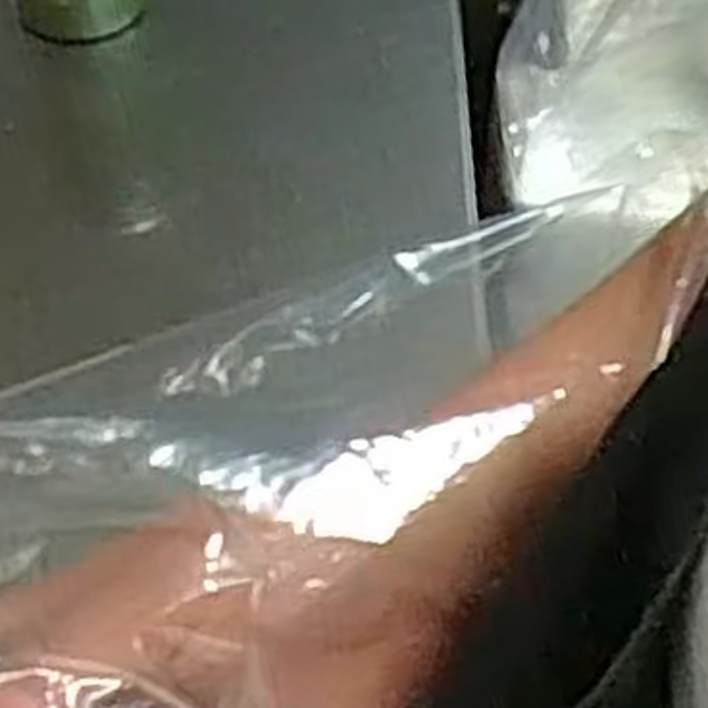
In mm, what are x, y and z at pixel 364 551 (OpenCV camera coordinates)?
(2, 43, 298)

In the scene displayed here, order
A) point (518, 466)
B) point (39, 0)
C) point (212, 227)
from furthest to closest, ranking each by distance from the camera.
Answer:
point (212, 227) → point (39, 0) → point (518, 466)

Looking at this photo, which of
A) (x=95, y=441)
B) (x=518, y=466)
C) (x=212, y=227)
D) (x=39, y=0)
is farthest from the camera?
(x=212, y=227)

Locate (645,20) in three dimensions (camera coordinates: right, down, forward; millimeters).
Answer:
(174, -199, 810)

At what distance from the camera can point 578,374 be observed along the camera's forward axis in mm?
328

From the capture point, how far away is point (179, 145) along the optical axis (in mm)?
778

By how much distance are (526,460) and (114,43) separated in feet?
1.56

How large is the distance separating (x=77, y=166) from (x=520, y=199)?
0.27 m

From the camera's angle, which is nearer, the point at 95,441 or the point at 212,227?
the point at 95,441

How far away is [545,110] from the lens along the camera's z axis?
83.9 cm

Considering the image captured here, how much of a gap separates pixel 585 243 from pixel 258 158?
204mm

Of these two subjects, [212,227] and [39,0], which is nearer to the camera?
[39,0]

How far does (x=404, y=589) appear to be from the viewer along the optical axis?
12.20 inches

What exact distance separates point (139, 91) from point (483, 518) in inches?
19.32

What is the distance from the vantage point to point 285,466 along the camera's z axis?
1.205 feet

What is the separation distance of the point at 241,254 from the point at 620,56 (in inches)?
10.29

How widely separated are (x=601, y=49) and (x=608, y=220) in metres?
0.10

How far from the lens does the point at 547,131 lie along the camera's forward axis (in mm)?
840

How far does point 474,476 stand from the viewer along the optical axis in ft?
0.99

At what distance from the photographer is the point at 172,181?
0.80 metres

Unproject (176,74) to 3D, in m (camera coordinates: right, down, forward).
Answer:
(-0.097, -0.153, 0.745)

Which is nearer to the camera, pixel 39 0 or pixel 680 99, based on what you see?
pixel 39 0

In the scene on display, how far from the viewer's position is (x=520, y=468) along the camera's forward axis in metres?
0.31
